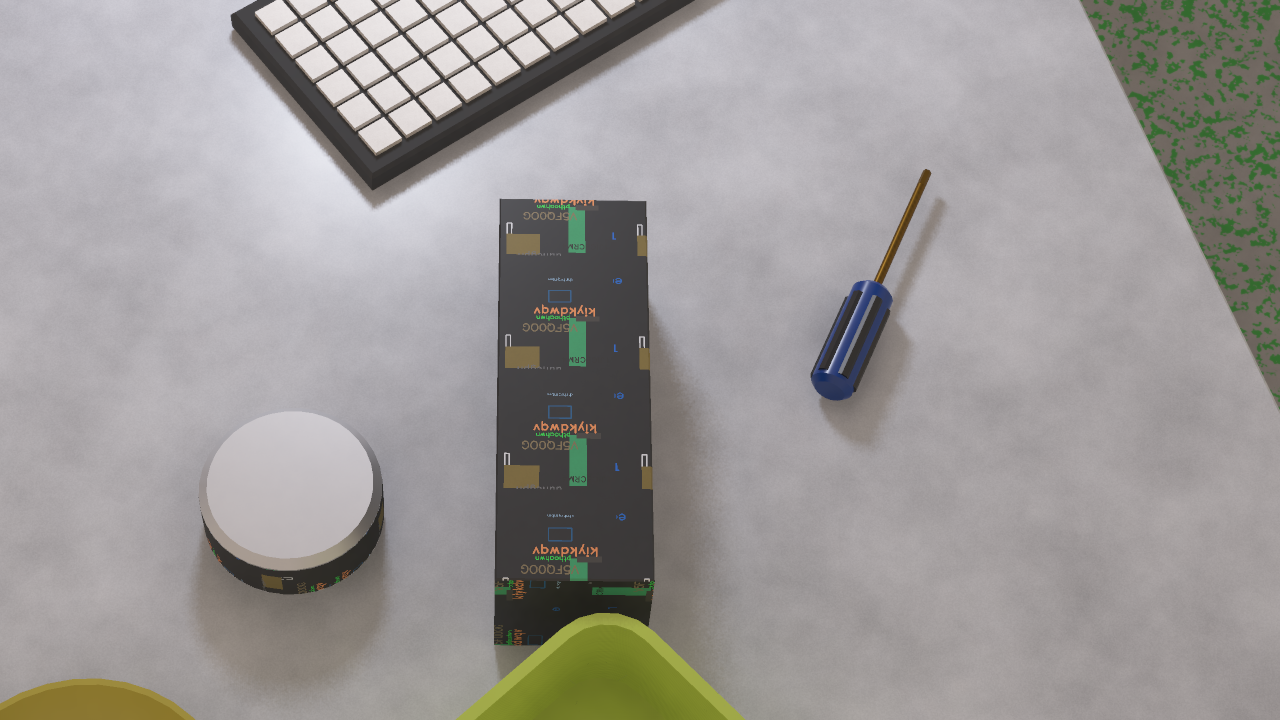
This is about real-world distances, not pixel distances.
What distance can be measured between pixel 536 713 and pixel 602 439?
129mm

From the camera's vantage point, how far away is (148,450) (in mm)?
1217

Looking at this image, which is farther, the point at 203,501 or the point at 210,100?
the point at 210,100

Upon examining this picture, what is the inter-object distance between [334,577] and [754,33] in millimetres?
393

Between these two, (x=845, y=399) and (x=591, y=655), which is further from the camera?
(x=845, y=399)

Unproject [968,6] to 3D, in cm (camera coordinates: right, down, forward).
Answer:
(18.0, -19.3, 138.2)

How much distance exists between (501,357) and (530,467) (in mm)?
59

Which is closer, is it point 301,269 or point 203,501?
point 203,501

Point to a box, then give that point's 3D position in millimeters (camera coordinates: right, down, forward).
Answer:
(572,417), at (-31, 26, 1157)

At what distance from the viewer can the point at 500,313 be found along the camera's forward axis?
46.57 inches

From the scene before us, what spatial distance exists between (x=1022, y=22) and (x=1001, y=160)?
0.308 feet

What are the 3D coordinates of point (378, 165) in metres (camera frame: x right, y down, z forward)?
(-0.134, -0.099, 1.291)

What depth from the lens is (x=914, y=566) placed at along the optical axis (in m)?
1.208

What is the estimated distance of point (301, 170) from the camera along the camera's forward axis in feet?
4.278

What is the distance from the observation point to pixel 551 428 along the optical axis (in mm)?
1153

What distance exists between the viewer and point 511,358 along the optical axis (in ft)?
3.842

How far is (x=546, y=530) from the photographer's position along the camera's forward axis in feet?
3.698

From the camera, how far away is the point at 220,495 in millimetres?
1168
